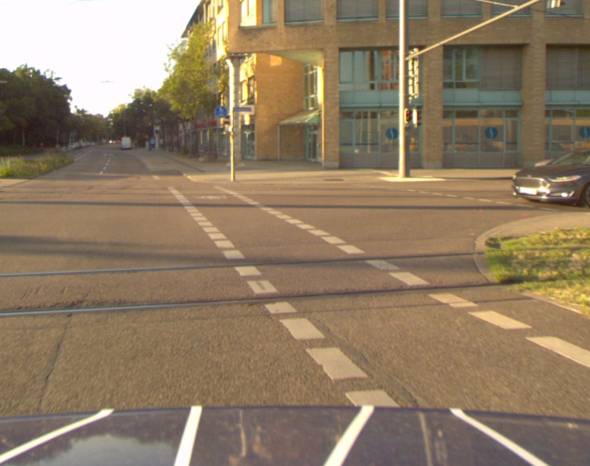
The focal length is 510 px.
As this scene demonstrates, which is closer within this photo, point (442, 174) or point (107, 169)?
point (442, 174)

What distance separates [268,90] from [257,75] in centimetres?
145

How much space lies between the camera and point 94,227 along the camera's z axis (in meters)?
9.89

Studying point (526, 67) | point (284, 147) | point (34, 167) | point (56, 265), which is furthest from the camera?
point (284, 147)

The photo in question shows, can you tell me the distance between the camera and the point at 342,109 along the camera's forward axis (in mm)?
29264

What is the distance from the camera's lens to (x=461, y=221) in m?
10.7

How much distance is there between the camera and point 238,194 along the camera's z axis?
51.0ft

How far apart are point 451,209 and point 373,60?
2341 cm

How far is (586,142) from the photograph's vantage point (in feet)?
104

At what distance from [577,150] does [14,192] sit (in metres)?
29.7

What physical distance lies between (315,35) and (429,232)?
21.4m

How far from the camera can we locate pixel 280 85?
38968 millimetres

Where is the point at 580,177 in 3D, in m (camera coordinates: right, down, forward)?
(6.51, -1.43, 13.44)

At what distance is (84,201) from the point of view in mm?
14467

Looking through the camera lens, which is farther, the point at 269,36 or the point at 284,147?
the point at 284,147

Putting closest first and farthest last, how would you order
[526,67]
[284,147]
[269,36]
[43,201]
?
1. [43,201]
2. [269,36]
3. [526,67]
4. [284,147]

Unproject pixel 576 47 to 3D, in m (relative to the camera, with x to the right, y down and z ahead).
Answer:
(15.17, -10.50, 30.39)

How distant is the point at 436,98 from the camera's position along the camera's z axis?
28739 mm

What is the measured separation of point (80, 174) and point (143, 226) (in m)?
19.8

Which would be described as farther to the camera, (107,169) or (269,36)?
(107,169)

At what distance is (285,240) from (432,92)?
76.3 feet

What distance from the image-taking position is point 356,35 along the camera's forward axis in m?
27.8

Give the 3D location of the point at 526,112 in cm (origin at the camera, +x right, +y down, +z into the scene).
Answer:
(1234, -688, 3020)
